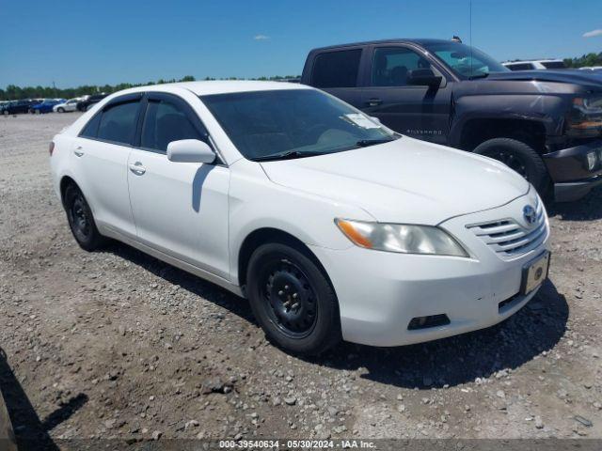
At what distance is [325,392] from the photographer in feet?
9.14

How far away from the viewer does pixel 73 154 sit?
15.8ft

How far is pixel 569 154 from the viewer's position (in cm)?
488

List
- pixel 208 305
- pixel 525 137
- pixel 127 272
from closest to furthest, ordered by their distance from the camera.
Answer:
pixel 208 305, pixel 127 272, pixel 525 137

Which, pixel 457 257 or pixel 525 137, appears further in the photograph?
pixel 525 137

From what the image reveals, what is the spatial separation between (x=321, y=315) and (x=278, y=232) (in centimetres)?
54

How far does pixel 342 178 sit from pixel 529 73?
11.8 feet

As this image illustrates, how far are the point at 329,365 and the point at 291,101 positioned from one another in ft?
6.75

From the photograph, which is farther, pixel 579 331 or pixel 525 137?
pixel 525 137

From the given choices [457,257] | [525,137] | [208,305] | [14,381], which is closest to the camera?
[457,257]

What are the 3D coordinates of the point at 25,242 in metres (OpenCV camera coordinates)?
(-2.94, 0.19, 5.51)

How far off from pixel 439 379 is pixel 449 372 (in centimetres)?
9

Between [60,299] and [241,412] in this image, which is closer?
[241,412]

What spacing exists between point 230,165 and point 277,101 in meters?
0.91

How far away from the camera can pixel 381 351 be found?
3.12m

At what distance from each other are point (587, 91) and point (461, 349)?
10.7 feet

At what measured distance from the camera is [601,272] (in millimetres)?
4035

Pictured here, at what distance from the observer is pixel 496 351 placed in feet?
10.0

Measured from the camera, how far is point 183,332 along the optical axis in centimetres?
347

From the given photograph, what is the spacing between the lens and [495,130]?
555cm

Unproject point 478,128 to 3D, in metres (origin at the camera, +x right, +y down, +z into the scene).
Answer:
(1.94, -1.06, 5.63)

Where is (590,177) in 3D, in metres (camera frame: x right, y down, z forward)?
(2.78, -0.47, 4.95)

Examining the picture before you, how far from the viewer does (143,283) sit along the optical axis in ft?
14.0
